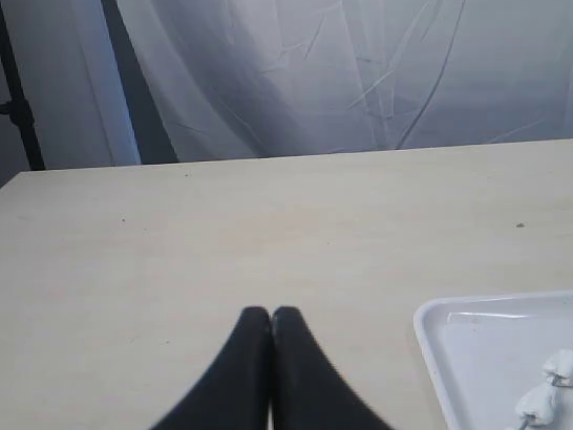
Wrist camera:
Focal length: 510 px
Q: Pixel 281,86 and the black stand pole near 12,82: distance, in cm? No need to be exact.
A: 42 cm
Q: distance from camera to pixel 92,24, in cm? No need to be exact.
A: 83 cm
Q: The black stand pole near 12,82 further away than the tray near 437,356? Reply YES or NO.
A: YES
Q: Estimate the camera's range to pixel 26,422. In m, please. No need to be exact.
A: 0.34 m
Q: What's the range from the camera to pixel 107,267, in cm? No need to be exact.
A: 49 cm
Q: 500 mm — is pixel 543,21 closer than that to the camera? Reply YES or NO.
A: NO
